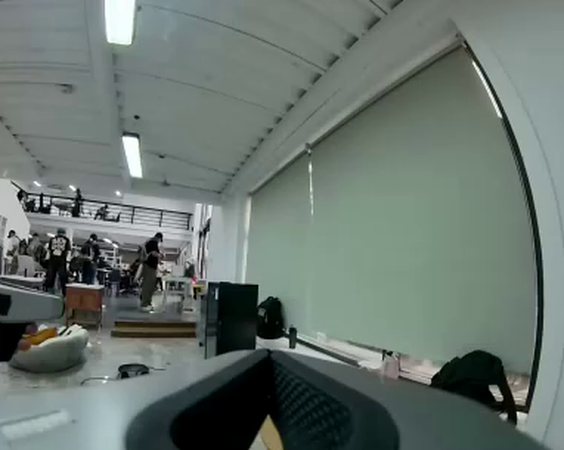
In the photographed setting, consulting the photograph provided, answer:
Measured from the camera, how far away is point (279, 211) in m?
2.860

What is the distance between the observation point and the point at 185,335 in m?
3.394

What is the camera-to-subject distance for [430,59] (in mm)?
1218

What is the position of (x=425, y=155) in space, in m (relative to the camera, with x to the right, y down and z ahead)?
(0.923, -0.456, 1.284)

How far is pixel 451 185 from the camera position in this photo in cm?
112.9

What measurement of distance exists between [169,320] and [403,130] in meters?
4.276

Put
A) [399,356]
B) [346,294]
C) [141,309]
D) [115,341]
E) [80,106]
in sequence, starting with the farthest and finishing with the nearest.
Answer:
[141,309] → [115,341] → [80,106] → [346,294] → [399,356]

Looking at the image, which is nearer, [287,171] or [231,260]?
[287,171]

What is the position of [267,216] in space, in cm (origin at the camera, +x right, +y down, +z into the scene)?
(-19.6, -12.7, 312.7)

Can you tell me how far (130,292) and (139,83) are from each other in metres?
5.468

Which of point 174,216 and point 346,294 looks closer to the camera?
point 346,294

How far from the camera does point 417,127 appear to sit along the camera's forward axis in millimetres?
1350

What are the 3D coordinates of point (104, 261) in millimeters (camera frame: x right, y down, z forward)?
(-4828, 932, 4980)

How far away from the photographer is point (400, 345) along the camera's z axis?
1.224 meters

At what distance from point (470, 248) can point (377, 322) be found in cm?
78.2

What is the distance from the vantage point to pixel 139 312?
3785 mm

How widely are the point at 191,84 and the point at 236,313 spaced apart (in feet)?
7.309

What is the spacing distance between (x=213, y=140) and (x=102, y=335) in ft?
11.357

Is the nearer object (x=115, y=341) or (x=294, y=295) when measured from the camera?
(x=294, y=295)

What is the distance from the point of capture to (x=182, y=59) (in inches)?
63.47

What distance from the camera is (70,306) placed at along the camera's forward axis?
2.692 meters

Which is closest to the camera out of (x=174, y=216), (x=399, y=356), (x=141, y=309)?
(x=399, y=356)

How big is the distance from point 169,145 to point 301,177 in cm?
193.6
